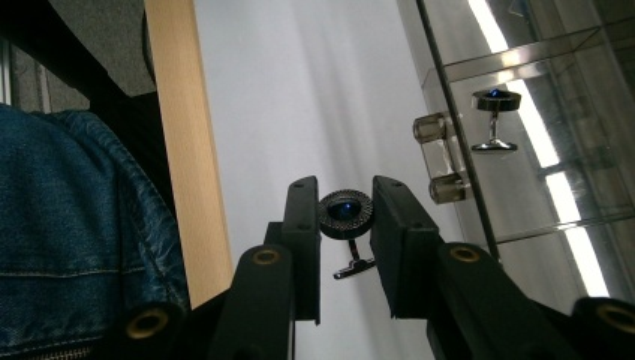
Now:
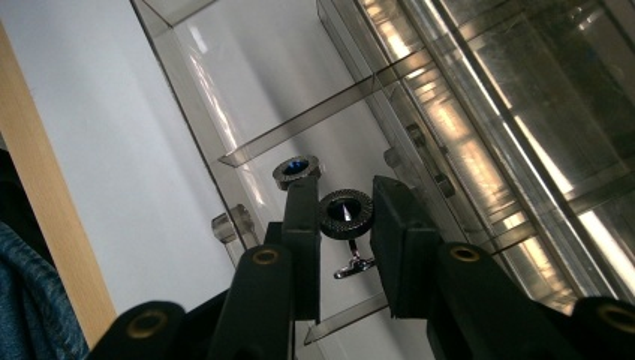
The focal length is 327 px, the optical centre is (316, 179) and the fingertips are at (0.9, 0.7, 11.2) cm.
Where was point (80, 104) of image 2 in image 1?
[241, 30]
